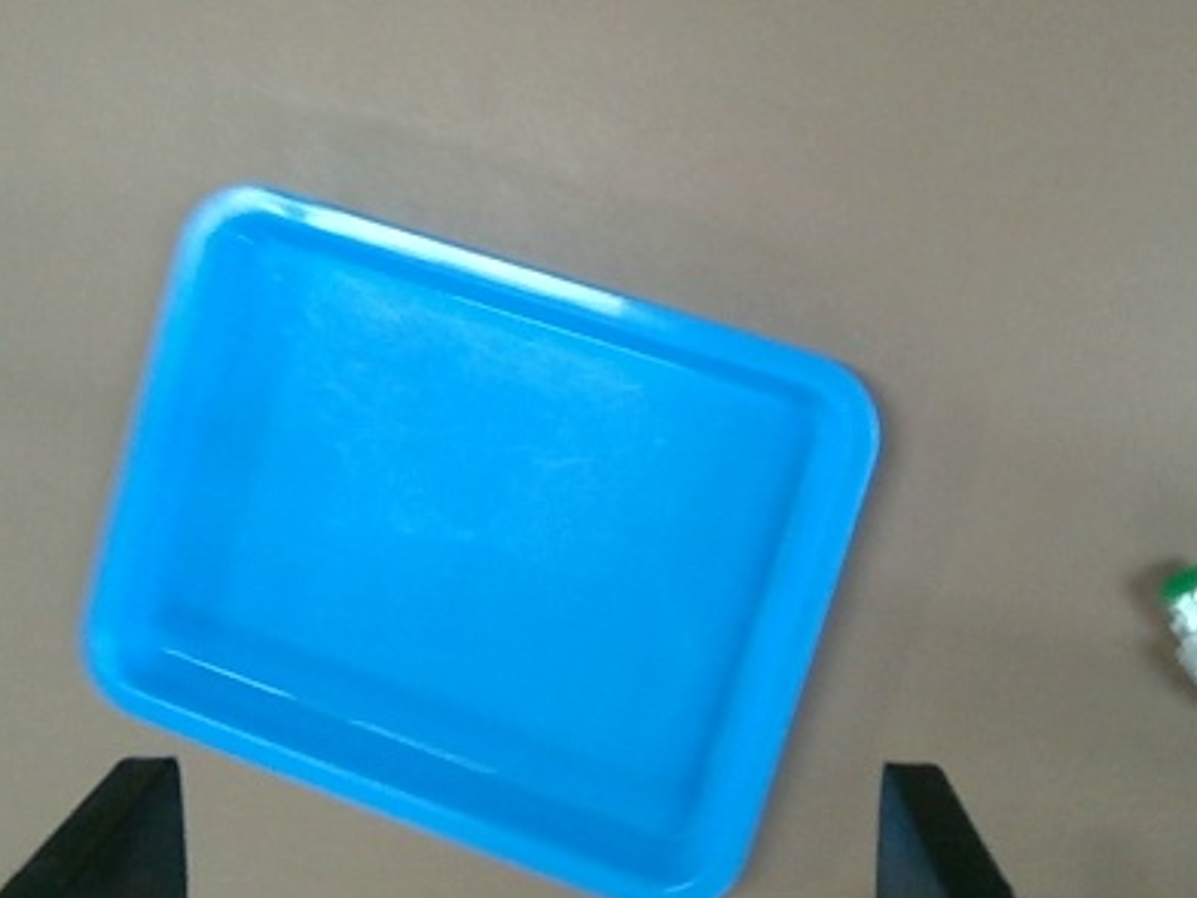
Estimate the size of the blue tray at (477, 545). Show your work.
Physical size ≈ 32.9 cm
Edge pixels: (134, 443), (812, 658)
Apparent size = √((812 - 134)² + (658 - 443)²) = 711 px
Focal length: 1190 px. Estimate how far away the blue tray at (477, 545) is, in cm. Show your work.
Distance = focal length × physical size / apparent size = 1190 × 32.9 / 711 = 55.1 cm
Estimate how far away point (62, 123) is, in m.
0.588
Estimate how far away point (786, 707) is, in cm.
51.9
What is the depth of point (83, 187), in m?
0.588
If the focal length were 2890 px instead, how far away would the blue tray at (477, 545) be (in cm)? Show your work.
Distance = focal length × physical size / apparent size = 2890 × 32.9 / 711 = 133.7 cm
